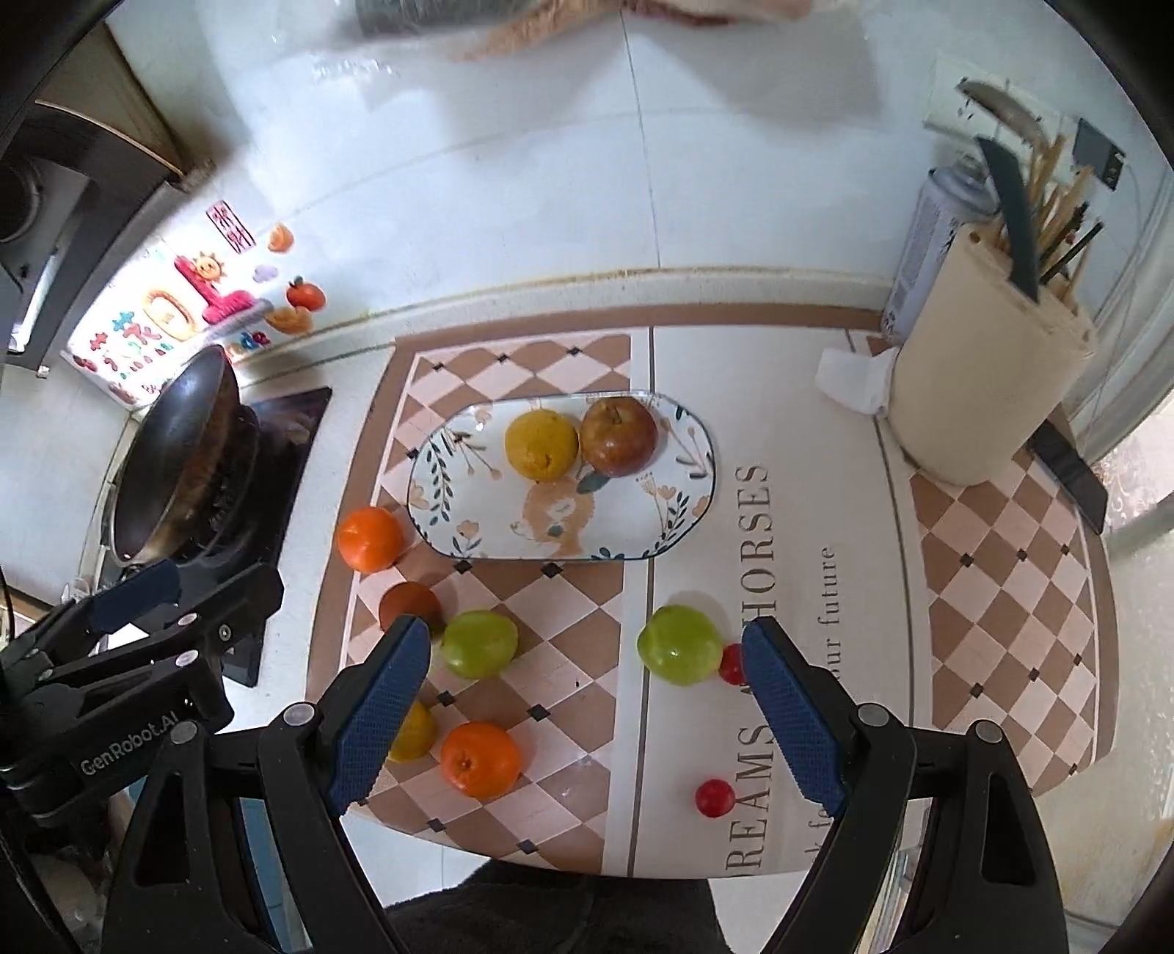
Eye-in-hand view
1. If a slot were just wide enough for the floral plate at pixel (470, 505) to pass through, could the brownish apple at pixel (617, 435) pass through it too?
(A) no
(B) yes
B
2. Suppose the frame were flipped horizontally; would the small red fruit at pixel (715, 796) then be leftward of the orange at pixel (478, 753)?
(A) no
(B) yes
B
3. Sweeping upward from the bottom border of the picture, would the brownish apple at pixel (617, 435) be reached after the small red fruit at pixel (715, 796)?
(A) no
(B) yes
B
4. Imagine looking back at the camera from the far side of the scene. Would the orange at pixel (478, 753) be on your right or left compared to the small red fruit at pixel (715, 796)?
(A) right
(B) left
A
